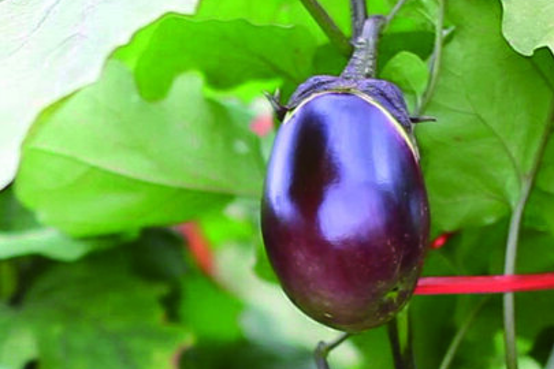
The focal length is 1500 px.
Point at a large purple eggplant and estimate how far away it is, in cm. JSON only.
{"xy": [345, 205], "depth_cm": 68.2}
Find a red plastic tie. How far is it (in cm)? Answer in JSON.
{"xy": [508, 282], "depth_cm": 76.7}
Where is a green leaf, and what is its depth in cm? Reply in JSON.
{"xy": [547, 118], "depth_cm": 78.6}
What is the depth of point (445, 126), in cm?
78.6
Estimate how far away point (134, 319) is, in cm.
109.8
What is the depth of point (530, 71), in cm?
77.5
